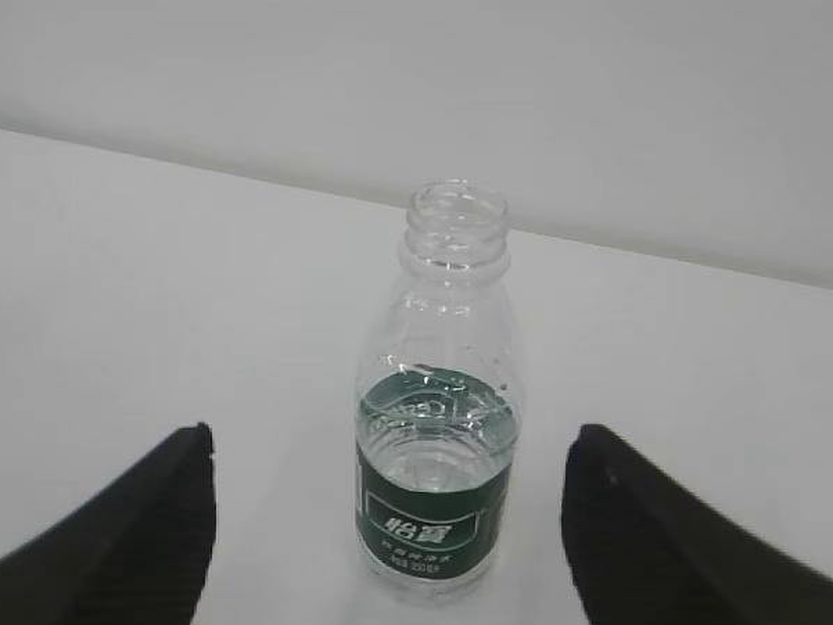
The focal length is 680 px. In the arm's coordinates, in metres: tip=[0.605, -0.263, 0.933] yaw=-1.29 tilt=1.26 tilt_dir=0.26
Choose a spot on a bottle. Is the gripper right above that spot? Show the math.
Bottle: pixel (441, 431)
Where the gripper would land: below the picture
Offset right in the picture: about 0.024 m
Offset up in the picture: about 0.067 m
Picture right, in the arm's axes = (cos(yaw), sin(yaw)) = (cos(-1.29), sin(-1.29)) = (0.277, -0.961)
Picture up, in the arm's axes = (-sin(yaw), cos(yaw)) = (0.961, 0.277)
Move = offset right * picture right + offset up * picture up = 0.024 * (0.277, -0.961) + 0.067 * (0.961, 0.277) = (0.071, -0.005) m
Goal = tip + move = (0.605, -0.263) + (0.071, -0.005) = (0.676, -0.268) m
Distance to move = sqrt(0.071^2 + (-0.005)^2) = 0.071 m
Lined up (within 0.02 m)? 0.071 >= 0.02, so no
